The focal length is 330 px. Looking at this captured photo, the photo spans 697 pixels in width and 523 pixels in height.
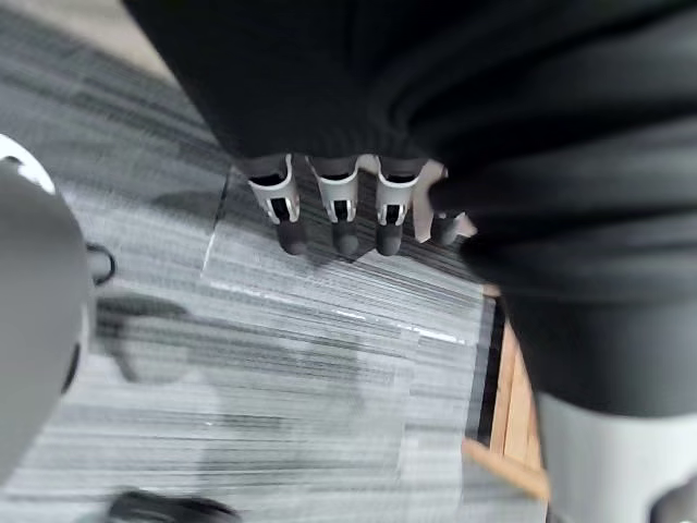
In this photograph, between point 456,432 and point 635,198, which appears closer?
point 635,198

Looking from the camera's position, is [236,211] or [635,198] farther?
[236,211]

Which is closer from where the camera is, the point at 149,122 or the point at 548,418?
the point at 548,418

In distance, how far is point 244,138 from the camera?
0.086 meters

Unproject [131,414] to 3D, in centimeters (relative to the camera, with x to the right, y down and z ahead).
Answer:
(-34.0, 21.3, 49.7)

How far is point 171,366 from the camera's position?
51.7cm

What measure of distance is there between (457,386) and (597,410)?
0.743 meters

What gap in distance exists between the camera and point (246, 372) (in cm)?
55.9

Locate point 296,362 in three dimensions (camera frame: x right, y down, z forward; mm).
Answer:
(-109, 162, 594)

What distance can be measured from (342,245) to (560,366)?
0.465ft

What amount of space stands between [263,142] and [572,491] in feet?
0.366

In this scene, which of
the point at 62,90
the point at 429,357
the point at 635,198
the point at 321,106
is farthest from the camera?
the point at 429,357

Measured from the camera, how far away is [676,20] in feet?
0.128

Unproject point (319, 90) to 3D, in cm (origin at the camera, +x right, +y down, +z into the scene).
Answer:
(-0.7, -3.6, 6.5)

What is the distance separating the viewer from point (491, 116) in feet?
0.178

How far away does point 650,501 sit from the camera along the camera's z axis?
64mm

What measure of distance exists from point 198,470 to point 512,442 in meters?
0.570

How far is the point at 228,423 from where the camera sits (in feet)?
1.811

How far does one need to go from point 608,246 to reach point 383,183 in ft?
0.329

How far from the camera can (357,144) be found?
0.266 feet

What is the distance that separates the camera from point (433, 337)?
2.370ft

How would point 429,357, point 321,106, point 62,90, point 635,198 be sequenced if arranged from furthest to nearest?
point 429,357
point 62,90
point 321,106
point 635,198

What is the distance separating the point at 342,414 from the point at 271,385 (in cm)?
15.5
